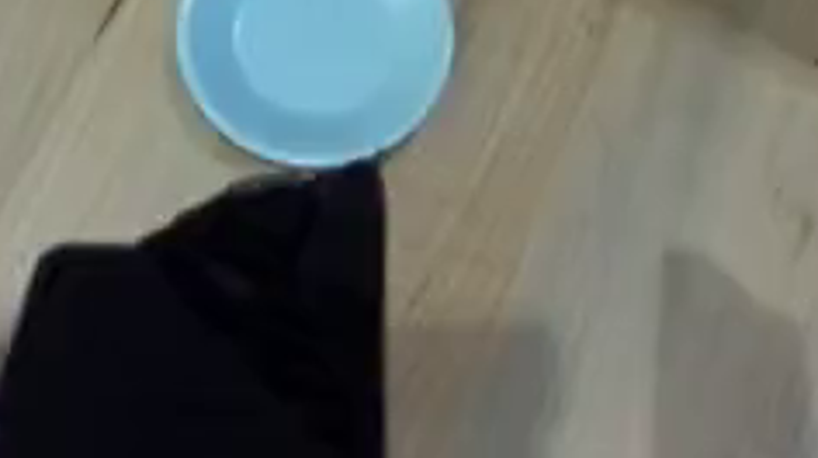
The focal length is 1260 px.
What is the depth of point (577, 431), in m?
0.346
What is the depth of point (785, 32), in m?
0.389
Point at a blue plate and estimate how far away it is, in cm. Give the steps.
Location: (317, 8)
Endpoints: (178, 38), (452, 38)
Apparent size = 452 - 178 = 274 px
Real size ≈ 7.8 cm
Distance from the camera = focal length · real size / apparent size = 1260 · 7.8 / 274 = 35.9 cm
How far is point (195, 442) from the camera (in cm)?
11.4
